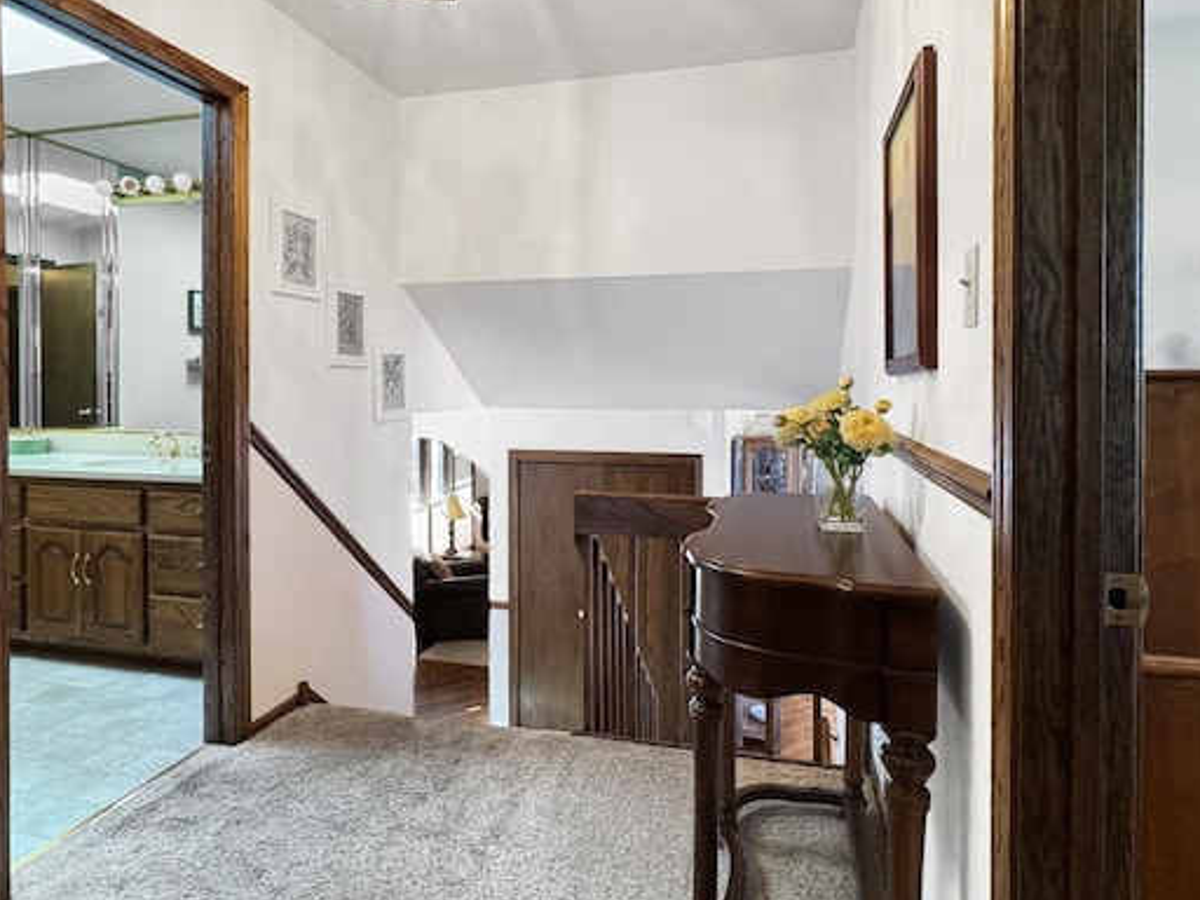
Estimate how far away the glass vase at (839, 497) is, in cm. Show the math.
Edge pixels: (837, 465), (836, 533)
Physical size ~ 14.2 cm
Size in pixels = sqrt((837 - 836)**2 + (533 - 465)**2) = 68 px
Focal length ~ 840 px
Depth = focal length * physical size / size in pixels = 840 * 14.2 / 68 = 175.4 cm
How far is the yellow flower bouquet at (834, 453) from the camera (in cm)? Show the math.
Edge pixels: (791, 407), (856, 530)
Physical size ~ 28.9 cm
Size in pixels = sqrt((856 - 791)**2 + (530 - 407)**2) = 139 px
Depth = focal length * physical size / size in pixels = 840 * 28.9 / 139 = 174.6 cm
